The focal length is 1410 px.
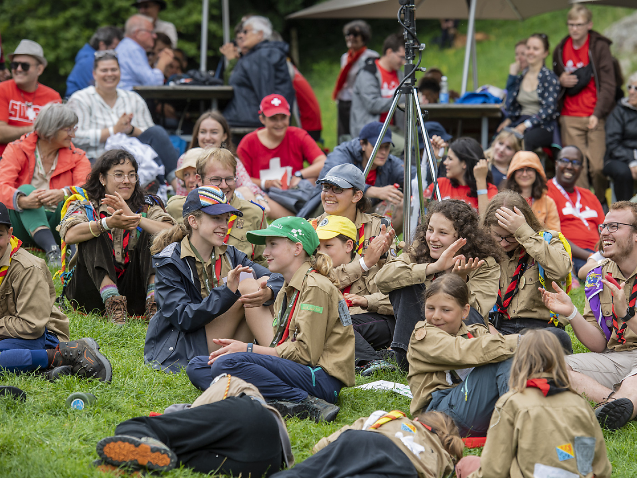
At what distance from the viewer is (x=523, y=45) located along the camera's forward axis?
20.5 m

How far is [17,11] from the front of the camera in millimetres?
33094

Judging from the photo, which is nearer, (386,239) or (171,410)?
(171,410)

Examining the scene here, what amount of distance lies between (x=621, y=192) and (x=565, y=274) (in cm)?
872

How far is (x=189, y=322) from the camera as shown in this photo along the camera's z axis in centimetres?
883

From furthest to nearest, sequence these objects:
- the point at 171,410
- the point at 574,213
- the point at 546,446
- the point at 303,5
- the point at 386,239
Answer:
1. the point at 303,5
2. the point at 574,213
3. the point at 386,239
4. the point at 171,410
5. the point at 546,446

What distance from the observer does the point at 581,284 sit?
14.0 metres

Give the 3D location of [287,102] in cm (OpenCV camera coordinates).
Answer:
(-39, -173, 1787)

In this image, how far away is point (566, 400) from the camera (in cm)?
603

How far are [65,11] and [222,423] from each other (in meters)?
27.8

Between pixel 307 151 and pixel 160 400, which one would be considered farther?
pixel 307 151

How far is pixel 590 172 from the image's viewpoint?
18312mm

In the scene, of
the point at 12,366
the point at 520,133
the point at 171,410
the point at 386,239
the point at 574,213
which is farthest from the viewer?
the point at 520,133

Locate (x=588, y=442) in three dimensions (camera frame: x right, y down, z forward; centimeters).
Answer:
(114, 86, 594)

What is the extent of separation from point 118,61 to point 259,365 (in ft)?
30.5

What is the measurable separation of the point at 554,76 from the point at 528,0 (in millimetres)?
6005

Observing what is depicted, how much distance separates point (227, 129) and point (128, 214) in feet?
13.1

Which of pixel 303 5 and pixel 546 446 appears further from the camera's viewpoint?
pixel 303 5

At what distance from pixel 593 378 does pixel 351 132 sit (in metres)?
10.5

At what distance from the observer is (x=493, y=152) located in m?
15.6

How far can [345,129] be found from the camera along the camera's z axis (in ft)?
69.4

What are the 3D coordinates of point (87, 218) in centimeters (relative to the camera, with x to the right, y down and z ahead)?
(-180, -16, 1095)

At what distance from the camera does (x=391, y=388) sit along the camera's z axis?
349 inches
